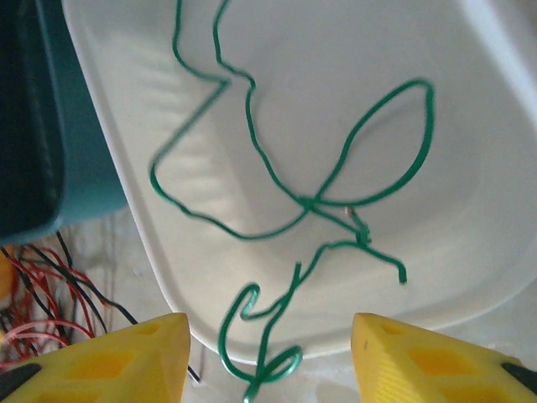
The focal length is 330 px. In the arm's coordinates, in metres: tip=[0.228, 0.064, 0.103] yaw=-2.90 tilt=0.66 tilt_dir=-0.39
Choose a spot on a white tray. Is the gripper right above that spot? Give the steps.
White tray: at (470, 101)
Going straight down, the gripper lands at: (362, 261)
Gap right in the picture ≈ 0.045 m
Gap up in the picture ≈ 0.075 m
Picture right, in the arm's axes = (cos(yaw), sin(yaw)) = (cos(-2.90), sin(-2.90)) = (-0.971, -0.239)
Picture up, in the arm's axes = (-sin(yaw), cos(yaw)) = (0.239, -0.971)
Move = gap right × picture right + gap up × picture up = 0.045 × (-0.971, -0.239) + 0.075 × (0.239, -0.971) = (-0.026, -0.084) m
New position = tip + move = (0.228, 0.064) + (-0.026, -0.084) = (0.202, -0.020) m
Length of the move = √((-0.026)² + (-0.084)²) = 0.088 m
Lined up (within 0.02 m)? 0.088 ≥ 0.02, so no
